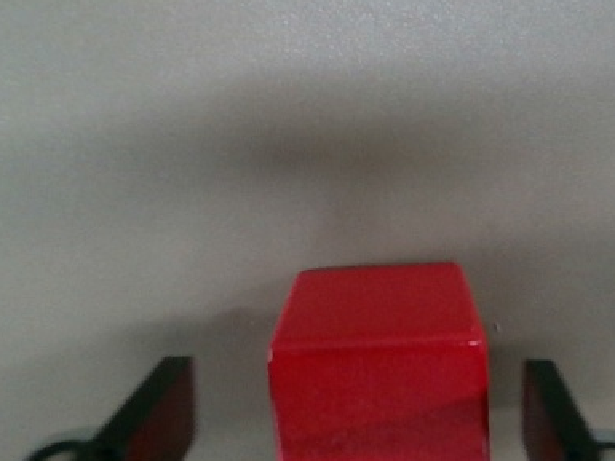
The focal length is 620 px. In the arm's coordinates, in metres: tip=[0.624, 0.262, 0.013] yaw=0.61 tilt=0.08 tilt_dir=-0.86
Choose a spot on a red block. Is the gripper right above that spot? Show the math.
Red block: pixel (380, 385)
Going straight down, the gripper lands at: (359, 377)
Gap right in the picture ≈ 0.007 m
Gap up in the picture ≈ 0.017 m
Picture right, in the arm's axes = (cos(yaw), sin(yaw)) = (cos(0.61), sin(0.61)) = (0.820, 0.573)
Picture up, in the arm's axes = (-sin(yaw), cos(yaw)) = (-0.573, 0.820)
Move = gap right × picture right + gap up × picture up = 0.007 × (0.820, 0.573) + 0.017 × (-0.573, 0.820) = (-0.004, 0.018) m
New position = tip + move = (0.624, 0.262) + (-0.004, 0.018) = (0.620, 0.280) m
Length of the move = √((-0.004)² + 0.018²) = 0.018 m
Lined up (within 0.02 m)? 0.018 < 0.02, so yes
